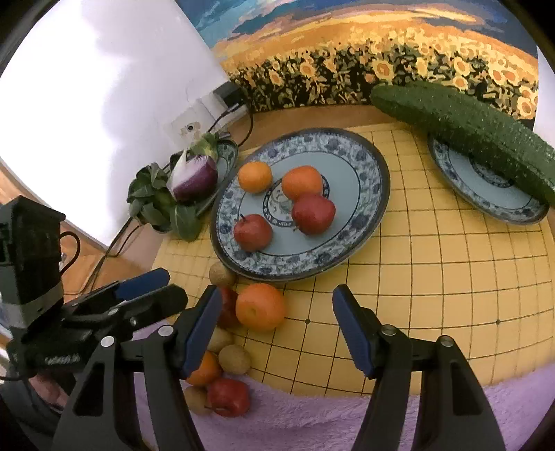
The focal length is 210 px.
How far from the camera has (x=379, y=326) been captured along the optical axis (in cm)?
7.6

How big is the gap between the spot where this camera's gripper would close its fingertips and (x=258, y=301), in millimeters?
16

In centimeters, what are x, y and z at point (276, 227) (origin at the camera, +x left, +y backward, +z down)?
(0.2, -19.0, -0.5)

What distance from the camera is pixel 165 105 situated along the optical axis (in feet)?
1.031

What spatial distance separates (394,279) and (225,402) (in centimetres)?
13.8

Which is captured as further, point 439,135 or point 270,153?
point 270,153

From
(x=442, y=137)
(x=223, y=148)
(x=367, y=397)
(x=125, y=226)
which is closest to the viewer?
(x=367, y=397)

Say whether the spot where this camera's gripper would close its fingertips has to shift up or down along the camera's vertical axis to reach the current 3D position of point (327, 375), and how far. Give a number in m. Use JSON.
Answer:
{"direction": "down", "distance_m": 0.057}

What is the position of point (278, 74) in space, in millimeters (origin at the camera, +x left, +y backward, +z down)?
(-1, -270, -250)

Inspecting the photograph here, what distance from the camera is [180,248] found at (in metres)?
0.251

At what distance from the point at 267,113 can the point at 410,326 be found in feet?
1.267

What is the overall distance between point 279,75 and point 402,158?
235mm

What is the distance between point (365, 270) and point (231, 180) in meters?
0.174

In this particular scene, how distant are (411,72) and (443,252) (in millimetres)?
212

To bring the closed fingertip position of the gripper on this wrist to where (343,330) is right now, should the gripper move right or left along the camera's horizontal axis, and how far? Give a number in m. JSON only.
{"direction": "right", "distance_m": 0.031}

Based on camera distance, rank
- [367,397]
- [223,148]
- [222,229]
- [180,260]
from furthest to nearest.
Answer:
[223,148] → [180,260] → [222,229] → [367,397]

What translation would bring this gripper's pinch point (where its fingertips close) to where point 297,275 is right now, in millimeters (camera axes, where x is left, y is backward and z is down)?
(-12, -13, -7)

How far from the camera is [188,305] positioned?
0.197 m

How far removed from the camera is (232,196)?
232 millimetres

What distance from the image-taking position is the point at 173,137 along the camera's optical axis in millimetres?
361

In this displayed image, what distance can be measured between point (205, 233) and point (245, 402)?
185 mm

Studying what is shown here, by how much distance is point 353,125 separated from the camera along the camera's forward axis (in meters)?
0.231

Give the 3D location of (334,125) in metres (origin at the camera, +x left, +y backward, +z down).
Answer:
(-0.074, -0.248, -0.141)

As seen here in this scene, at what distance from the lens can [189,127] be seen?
1.185 ft

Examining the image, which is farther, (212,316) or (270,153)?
(270,153)

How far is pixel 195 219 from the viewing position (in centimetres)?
23.1

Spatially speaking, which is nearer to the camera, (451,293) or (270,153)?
(451,293)
